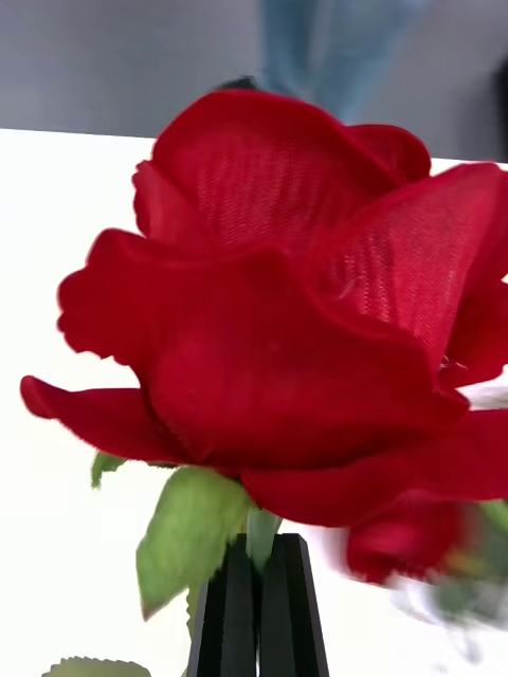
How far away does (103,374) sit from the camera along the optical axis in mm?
250

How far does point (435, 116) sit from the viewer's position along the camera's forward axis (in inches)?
54.11

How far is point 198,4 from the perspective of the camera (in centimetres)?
122.6

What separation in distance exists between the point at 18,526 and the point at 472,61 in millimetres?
1849

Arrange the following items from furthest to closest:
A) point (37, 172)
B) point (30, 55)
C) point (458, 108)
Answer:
point (458, 108), point (30, 55), point (37, 172)

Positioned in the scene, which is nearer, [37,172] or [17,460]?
[17,460]

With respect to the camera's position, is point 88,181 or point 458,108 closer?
point 88,181

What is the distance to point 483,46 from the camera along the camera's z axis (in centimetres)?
144.1

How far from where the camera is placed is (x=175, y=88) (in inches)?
44.84

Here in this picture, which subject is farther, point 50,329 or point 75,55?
point 75,55

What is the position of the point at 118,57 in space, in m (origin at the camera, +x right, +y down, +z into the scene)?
(-0.355, -0.770, 1.121)

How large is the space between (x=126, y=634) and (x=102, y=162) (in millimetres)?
289

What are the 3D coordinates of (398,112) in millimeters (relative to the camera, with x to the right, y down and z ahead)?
(488, -742, 1343)

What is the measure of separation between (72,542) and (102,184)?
22.2cm

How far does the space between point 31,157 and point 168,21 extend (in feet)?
4.008

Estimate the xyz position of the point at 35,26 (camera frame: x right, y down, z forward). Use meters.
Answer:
(-0.562, -0.827, 1.086)

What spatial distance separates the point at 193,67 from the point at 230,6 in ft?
0.898

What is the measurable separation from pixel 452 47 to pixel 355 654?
5.888 feet

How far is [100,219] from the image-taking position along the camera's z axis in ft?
0.891

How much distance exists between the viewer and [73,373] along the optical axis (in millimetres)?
247

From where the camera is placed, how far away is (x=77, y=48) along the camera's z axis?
1100 mm

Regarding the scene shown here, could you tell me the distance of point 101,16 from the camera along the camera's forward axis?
1140 mm

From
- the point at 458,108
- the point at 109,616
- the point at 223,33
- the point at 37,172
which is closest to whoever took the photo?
the point at 109,616
